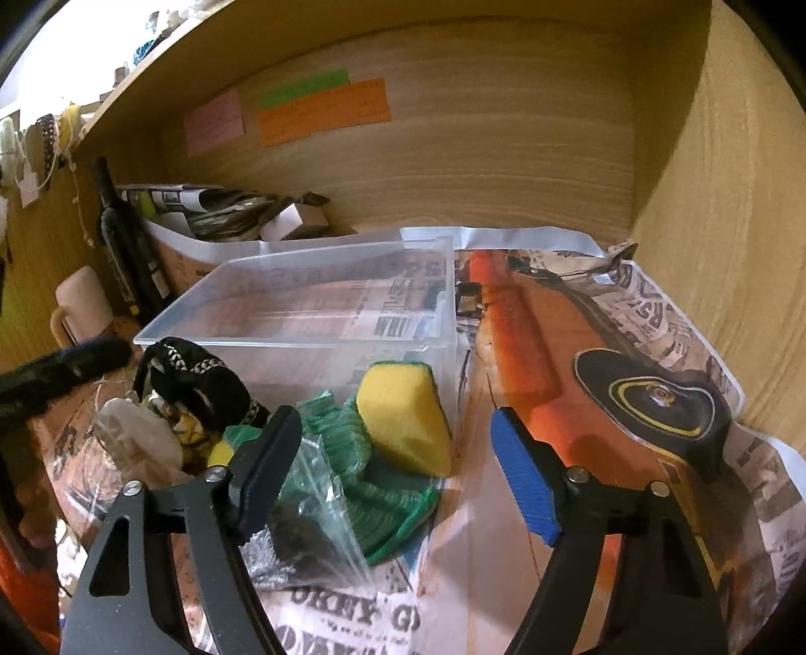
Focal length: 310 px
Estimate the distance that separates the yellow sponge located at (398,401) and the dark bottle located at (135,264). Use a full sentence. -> The direct distance between the yellow sponge located at (398,401) and the dark bottle located at (135,264) works out to 414 millimeters.
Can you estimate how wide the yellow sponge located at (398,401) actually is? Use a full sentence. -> The estimated width of the yellow sponge located at (398,401) is 38 millimeters.
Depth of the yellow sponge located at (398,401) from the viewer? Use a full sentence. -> The depth of the yellow sponge located at (398,401) is 137 millimeters.
